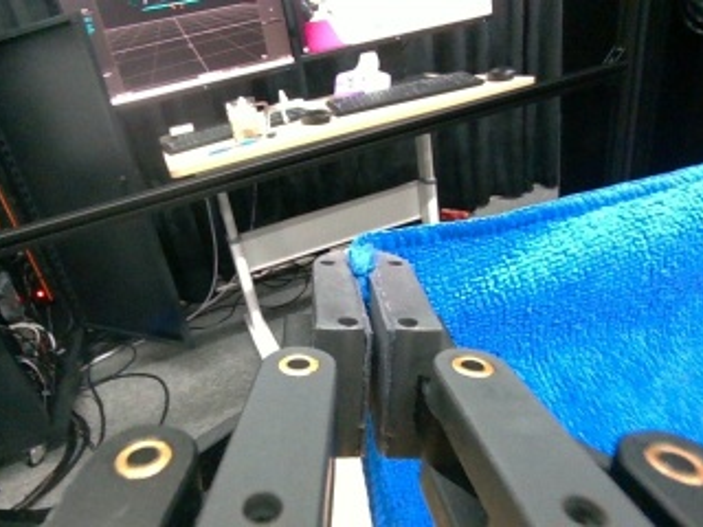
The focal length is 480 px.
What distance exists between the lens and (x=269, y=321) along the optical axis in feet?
5.884

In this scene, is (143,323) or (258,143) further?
(143,323)

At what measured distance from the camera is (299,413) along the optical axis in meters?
0.062

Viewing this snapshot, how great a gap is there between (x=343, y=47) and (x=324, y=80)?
6.72 inches

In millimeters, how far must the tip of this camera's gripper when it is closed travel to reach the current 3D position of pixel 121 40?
1387

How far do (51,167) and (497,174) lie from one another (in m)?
2.008

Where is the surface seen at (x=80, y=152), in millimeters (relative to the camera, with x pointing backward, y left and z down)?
(-1311, 785, -321)

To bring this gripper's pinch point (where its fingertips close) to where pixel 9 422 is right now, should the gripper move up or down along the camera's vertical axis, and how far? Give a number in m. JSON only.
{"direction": "down", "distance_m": 0.414}

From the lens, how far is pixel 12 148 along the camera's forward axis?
1.449 meters

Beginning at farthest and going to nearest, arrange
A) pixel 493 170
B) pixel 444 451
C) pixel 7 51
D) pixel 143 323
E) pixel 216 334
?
pixel 493 170 → pixel 216 334 → pixel 143 323 → pixel 7 51 → pixel 444 451

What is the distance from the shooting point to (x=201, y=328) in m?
1.817

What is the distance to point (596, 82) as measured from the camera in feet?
4.193

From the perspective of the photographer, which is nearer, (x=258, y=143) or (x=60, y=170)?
(x=258, y=143)

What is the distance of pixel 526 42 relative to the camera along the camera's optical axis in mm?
2291

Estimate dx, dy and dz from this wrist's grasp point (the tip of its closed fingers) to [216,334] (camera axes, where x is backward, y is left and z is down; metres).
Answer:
(-1.652, 0.513, 0.263)

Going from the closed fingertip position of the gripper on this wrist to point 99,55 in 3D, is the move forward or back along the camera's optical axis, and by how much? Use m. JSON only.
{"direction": "forward", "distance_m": 1.077}

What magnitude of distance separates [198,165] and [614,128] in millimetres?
1139

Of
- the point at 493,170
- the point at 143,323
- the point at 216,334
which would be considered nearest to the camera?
the point at 143,323

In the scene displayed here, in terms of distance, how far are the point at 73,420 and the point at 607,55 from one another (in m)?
1.850

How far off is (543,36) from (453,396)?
2.620 m

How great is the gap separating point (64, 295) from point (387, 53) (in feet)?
4.679

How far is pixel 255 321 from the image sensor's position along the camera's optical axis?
164.8cm

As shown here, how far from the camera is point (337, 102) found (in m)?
1.360

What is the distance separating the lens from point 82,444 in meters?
1.339

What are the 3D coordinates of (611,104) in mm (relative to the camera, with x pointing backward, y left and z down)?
(-1375, -713, -439)

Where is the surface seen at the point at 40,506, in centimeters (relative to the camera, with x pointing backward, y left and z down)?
(-115.2, 80.0, 62.6)
